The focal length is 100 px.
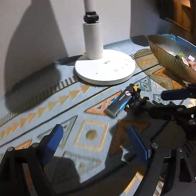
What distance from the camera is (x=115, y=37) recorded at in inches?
12.17

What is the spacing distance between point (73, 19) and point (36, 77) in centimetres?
20.4

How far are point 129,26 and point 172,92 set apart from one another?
0.33 metres

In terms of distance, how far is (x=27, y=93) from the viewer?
20.8cm

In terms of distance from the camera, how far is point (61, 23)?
0.19 metres

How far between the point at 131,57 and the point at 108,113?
220 millimetres

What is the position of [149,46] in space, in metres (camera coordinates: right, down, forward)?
(0.232, -0.230, 0.346)

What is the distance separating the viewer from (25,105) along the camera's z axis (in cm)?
18.4

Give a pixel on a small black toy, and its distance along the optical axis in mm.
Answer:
(138, 101), 150 mm

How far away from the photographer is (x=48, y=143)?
73 mm

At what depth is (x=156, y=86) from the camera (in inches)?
7.70

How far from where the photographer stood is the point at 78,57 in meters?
0.29

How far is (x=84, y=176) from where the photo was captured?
0.10 metres

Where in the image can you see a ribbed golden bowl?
(179,64)

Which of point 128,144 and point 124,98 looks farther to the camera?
point 124,98

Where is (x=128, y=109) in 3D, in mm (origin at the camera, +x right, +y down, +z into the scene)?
(54, 20, 163)

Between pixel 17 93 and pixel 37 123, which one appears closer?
pixel 37 123

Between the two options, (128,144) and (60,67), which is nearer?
(128,144)

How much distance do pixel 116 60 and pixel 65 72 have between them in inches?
5.46
